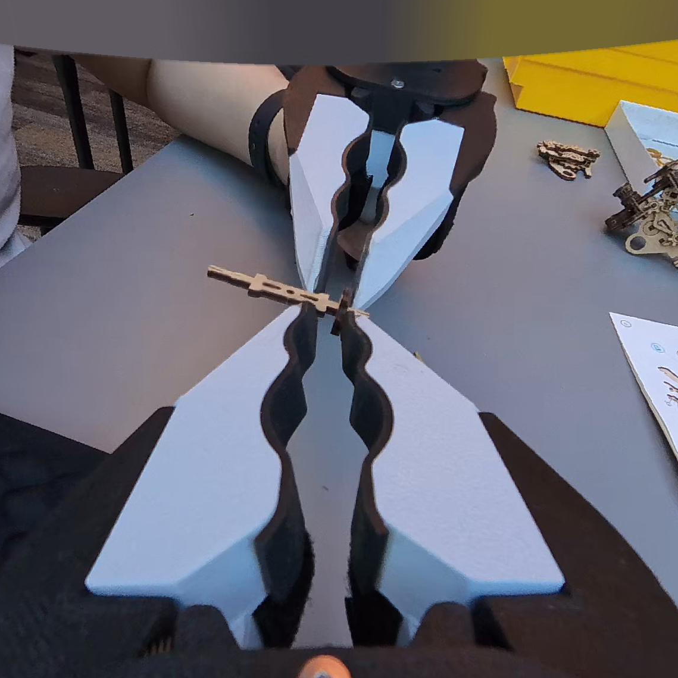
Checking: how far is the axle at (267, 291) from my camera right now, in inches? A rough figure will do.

~6 in

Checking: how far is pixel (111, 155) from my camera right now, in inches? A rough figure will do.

~67 in

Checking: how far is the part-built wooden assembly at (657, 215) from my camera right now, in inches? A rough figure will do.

~14 in

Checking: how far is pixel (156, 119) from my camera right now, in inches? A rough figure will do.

~80 in

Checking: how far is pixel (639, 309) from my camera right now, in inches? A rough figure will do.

~13 in

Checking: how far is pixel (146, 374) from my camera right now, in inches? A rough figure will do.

~9 in

